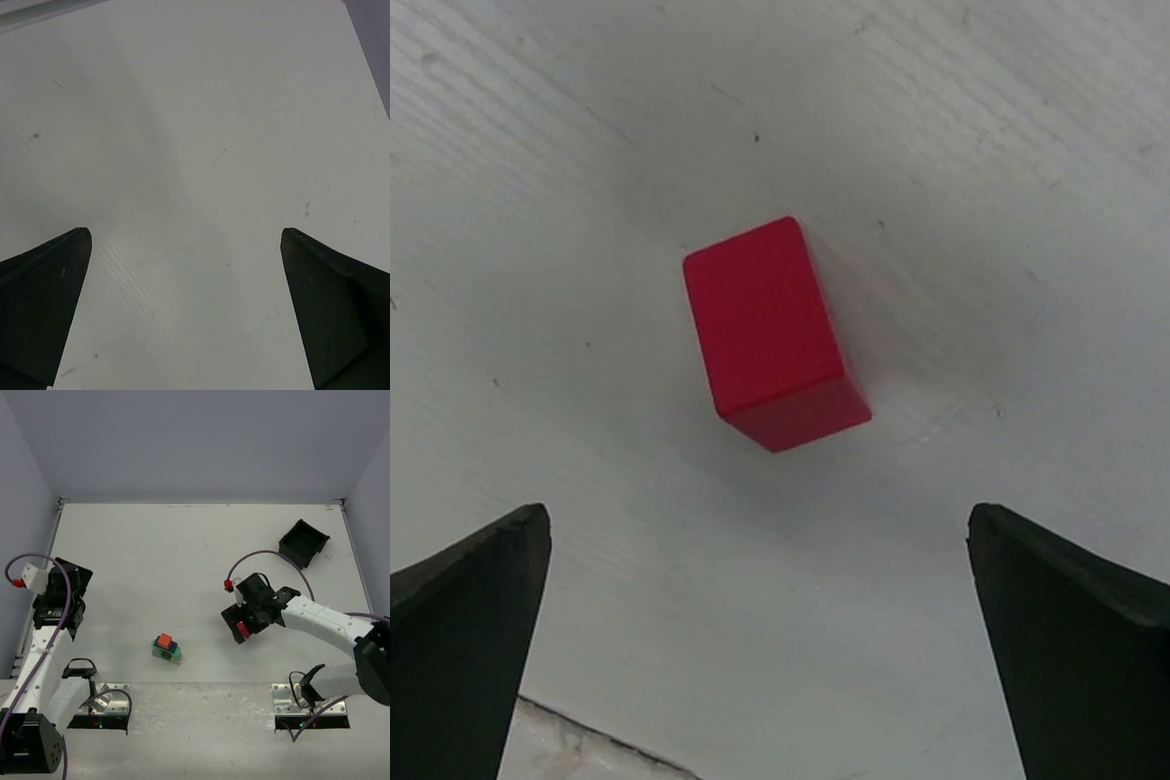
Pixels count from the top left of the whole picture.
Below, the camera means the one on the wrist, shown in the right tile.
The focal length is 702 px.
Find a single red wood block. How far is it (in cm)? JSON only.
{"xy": [774, 335], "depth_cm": 15.0}
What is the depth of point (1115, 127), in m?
0.15
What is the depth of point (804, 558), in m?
0.20
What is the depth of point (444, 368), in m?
0.18
